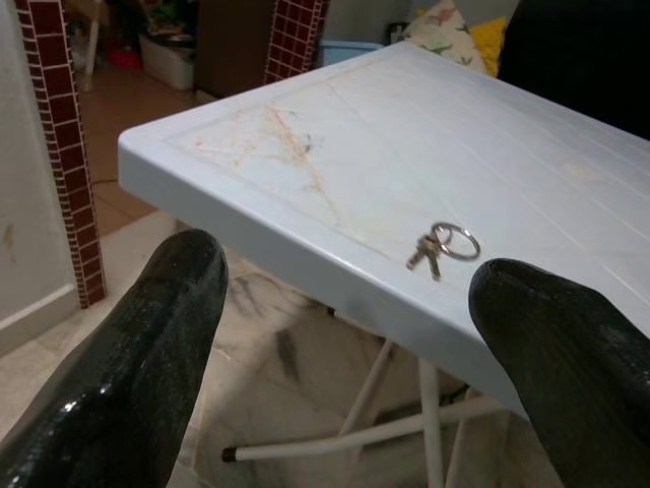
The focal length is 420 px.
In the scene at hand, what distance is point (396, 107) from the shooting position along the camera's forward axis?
0.553 meters

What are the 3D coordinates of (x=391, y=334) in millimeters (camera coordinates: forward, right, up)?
(279, 44, -64)

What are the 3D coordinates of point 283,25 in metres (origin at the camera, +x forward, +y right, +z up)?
(1.369, -0.144, 0.711)

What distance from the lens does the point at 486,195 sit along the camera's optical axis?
1.341 ft

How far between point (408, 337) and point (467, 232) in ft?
0.380

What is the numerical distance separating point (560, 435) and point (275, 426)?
0.918 meters

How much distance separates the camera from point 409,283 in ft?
0.899

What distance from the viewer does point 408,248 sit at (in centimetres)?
30.4

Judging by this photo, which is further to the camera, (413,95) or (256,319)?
(256,319)

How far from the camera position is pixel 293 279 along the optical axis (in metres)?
0.298

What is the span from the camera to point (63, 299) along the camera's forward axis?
942 mm

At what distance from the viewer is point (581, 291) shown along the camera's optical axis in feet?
0.250

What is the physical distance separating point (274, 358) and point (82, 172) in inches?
23.39

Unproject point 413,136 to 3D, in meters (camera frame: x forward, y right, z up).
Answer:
(0.485, 0.102, 0.121)

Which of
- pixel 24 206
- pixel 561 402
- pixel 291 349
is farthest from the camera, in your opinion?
pixel 291 349

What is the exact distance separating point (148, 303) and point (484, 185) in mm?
414

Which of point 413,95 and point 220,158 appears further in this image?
point 413,95

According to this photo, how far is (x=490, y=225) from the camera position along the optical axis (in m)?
0.362

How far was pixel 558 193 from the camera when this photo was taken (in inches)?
18.18

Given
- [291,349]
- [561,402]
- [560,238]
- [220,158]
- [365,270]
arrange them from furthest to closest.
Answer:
1. [291,349]
2. [560,238]
3. [220,158]
4. [365,270]
5. [561,402]

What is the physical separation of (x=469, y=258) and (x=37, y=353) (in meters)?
0.974

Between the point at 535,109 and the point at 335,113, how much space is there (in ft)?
1.687
